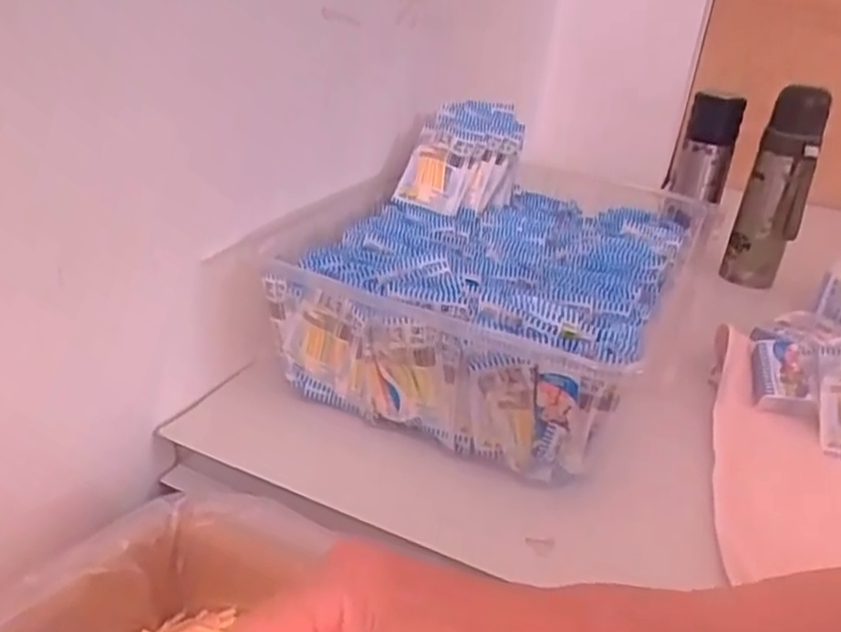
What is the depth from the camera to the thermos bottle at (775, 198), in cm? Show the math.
Edges: (812, 86), (748, 287)
Real span across the view: about 26.5 cm
Span in the image = sqrt((812 - 748)^2 + (287 - 86)^2) = 211 px
Focal length: about 710 px
Depth = focal length * real span / span in the image = 710 * 26.5 / 211 = 89.2 cm
